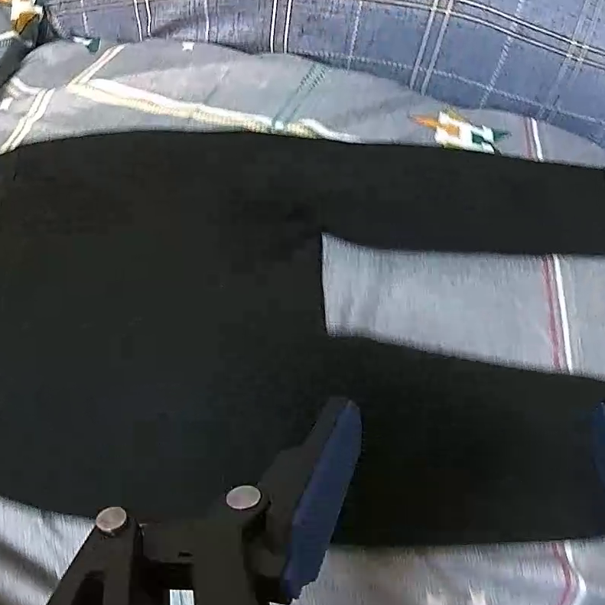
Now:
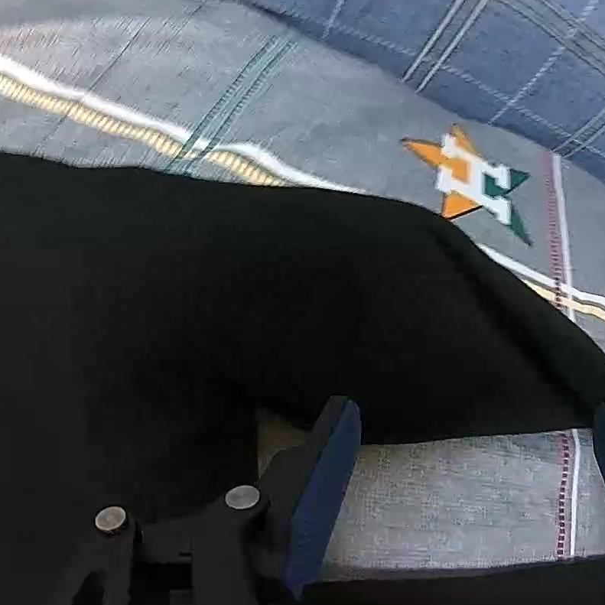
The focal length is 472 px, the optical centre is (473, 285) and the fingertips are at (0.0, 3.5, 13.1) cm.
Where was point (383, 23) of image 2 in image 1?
[384, 49]
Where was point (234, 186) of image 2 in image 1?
[303, 139]
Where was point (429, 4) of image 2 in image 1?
[411, 29]
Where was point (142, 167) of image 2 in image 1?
[246, 132]
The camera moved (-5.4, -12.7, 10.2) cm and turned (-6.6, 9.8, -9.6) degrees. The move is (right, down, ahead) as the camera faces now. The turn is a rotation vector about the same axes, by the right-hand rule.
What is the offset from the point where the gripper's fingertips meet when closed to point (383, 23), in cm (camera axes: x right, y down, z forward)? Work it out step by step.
Same point in image 1: (384, 49)
Lens distortion: too large to triangulate
Estimated depth ≈ 28.2 cm
Right of the camera ≈ -6.2 cm
Down from the camera ≈ -17.9 cm
From the fingertips = (right, down, depth) - fingertips = (-6.2, -17.9, 28.2) - (0.0, 3.5, 13.1) = (-6.2, -21.4, 15.1) cm
Is that point where the fingertips would close? no
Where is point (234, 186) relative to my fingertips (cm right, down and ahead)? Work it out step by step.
Same point in image 1: (303, 139)
Lens distortion: too large to triangulate
Estimated depth ≈ 18.7 cm
Right of the camera ≈ -10.6 cm
Down from the camera ≈ -4.4 cm
From the fingertips = (right, down, depth) - fingertips = (-10.6, -4.4, 18.7) - (0.0, 3.5, 13.1) = (-10.6, -7.9, 5.6) cm
Is that point where the fingertips would close? no
